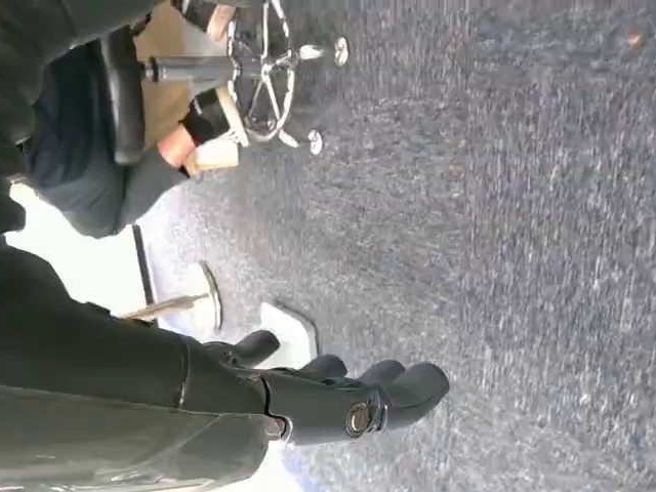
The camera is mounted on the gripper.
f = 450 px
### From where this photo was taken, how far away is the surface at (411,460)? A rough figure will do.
It's roughly 108 centimetres from the lens.

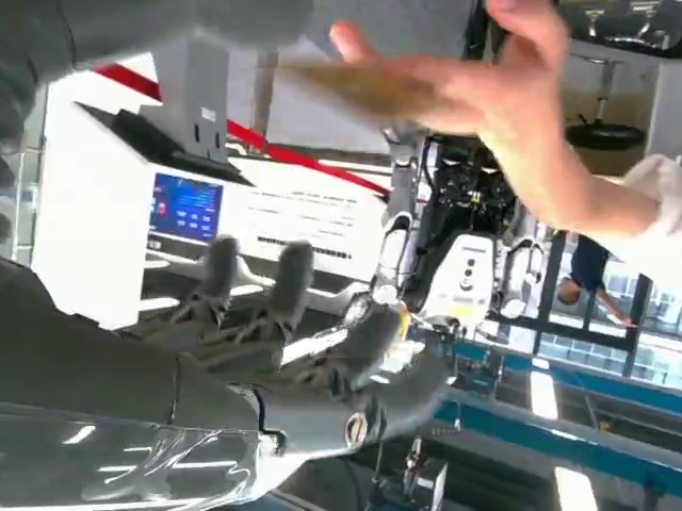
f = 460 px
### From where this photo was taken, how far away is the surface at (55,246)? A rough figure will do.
It's roughly 308 centimetres from the lens.

